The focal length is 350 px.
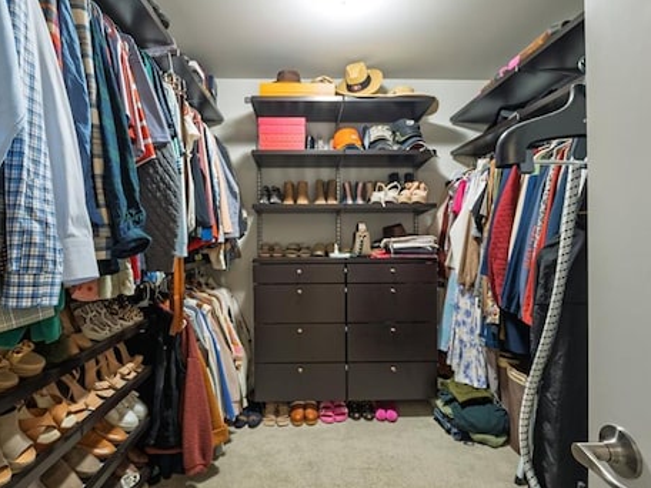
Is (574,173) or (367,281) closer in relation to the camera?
(574,173)

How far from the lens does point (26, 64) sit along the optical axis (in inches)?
21.7

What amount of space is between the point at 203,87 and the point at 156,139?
943 millimetres

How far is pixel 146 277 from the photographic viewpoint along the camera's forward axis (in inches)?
45.2

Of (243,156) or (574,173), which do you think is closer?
(574,173)

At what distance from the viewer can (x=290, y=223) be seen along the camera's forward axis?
2.55m

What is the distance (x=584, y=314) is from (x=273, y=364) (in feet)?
5.82

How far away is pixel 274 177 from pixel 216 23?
103 centimetres

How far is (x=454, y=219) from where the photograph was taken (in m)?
2.26

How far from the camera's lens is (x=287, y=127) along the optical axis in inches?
87.3

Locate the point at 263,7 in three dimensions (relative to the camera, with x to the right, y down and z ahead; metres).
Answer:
(-0.31, -1.17, 1.67)

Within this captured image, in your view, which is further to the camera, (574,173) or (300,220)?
(300,220)

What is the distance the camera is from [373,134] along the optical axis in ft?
7.55

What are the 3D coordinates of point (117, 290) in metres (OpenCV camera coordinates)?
(-0.56, 0.12, 0.91)

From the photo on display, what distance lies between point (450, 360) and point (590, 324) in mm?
1726

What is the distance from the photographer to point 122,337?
1.23 meters

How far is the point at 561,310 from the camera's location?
0.74 meters

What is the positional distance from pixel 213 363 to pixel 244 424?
605mm

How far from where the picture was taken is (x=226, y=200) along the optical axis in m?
1.80

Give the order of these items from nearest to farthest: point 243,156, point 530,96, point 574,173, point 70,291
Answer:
point 574,173 < point 70,291 < point 530,96 < point 243,156

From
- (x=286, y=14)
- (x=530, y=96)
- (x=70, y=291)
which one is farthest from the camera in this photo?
(x=530, y=96)

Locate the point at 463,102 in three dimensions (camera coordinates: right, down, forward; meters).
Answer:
(1.02, -1.07, 2.61)

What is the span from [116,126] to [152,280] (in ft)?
1.96
